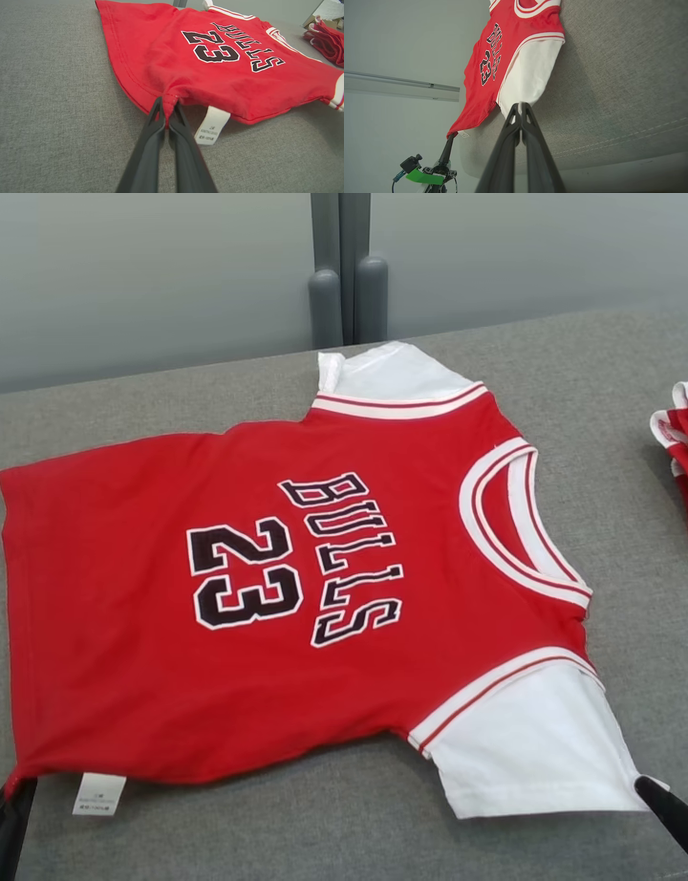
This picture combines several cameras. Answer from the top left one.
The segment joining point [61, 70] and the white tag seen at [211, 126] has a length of 17.5 cm.
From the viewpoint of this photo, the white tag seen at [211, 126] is 15.6 cm away.
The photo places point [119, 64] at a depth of 18.9 cm.
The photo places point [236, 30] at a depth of 33.4 cm.
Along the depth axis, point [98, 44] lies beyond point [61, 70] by 4.3 cm.
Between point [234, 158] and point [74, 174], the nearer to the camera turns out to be point [74, 174].
